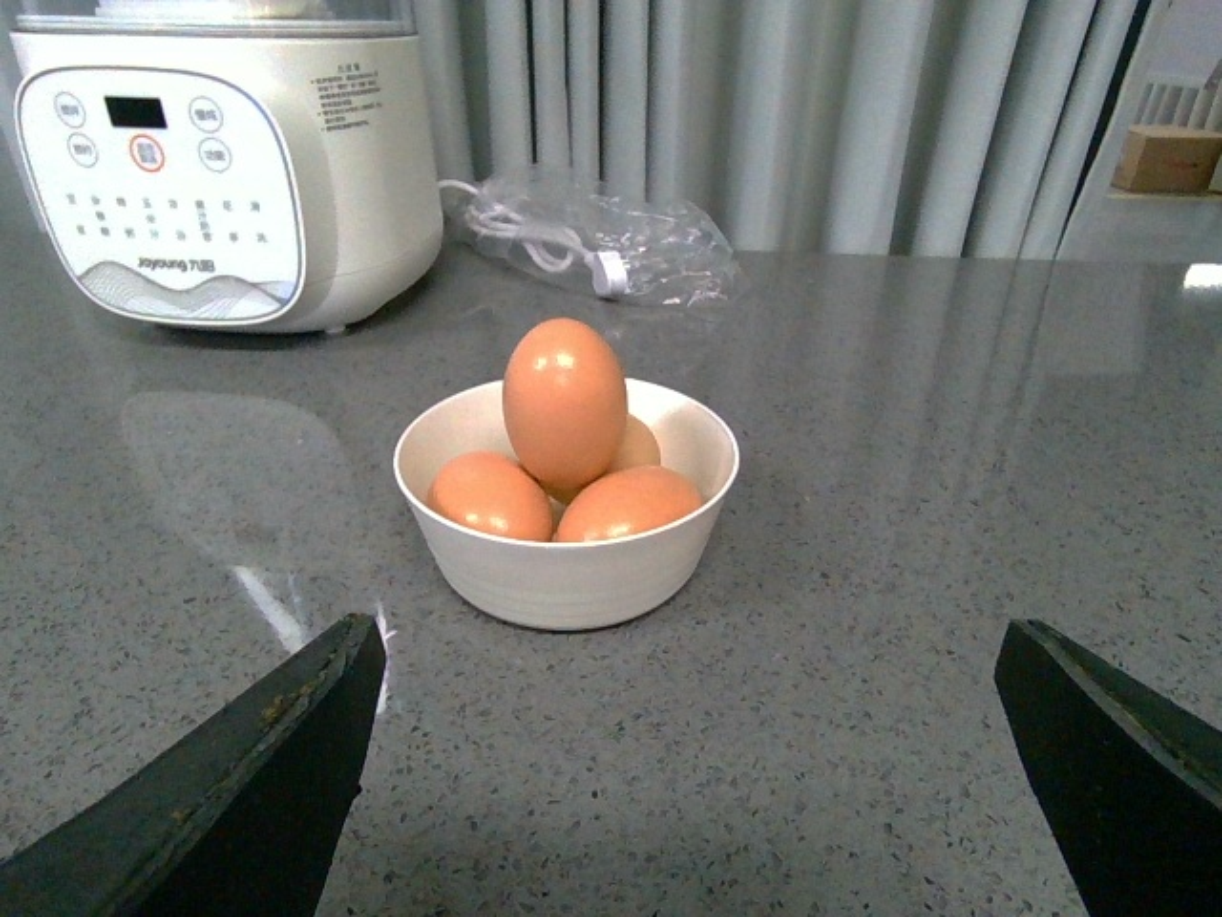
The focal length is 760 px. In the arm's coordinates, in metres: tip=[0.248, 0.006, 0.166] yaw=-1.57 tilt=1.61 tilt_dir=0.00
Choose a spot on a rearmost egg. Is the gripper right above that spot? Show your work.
Rearmost egg: pixel (638, 442)
Where the gripper would land: below the picture
Gap right in the picture ≈ 0.001 m
Gap up in the picture ≈ 0.180 m
Picture right, in the arm's axes = (cos(yaw), sin(yaw)) = (cos(-1.57), sin(-1.57)) = (0.001, -1.000)
Picture up, in the arm's axes = (-sin(yaw), cos(yaw)) = (1.000, 0.001)
Move = gap right × picture right + gap up × picture up = 0.001 × (0.001, -1.000) + 0.180 × (1.000, 0.001) = (0.180, -0.001) m
Target = tip + move = (0.248, 0.006) + (0.180, -0.001) = (0.428, 0.005) m
Distance to move = √(0.180² + (-0.001)²) = 0.180 m
Lined up (within 0.02 m)? 0.180 ≥ 0.02, so no
